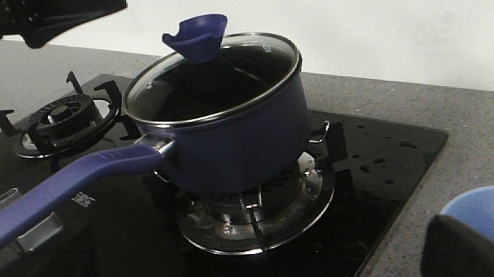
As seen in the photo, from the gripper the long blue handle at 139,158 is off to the left.
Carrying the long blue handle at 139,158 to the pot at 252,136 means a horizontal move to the right in the frame.
